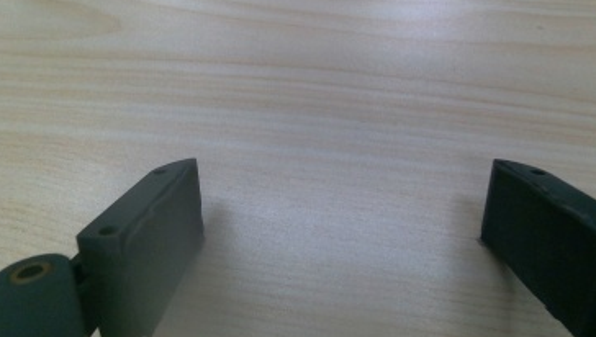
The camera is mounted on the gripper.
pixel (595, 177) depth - 11.1 cm.
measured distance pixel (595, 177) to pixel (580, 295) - 6.9 cm.
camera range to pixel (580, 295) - 6.3 cm.
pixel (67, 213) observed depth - 11.0 cm.
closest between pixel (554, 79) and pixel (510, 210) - Pixel (510, 210).
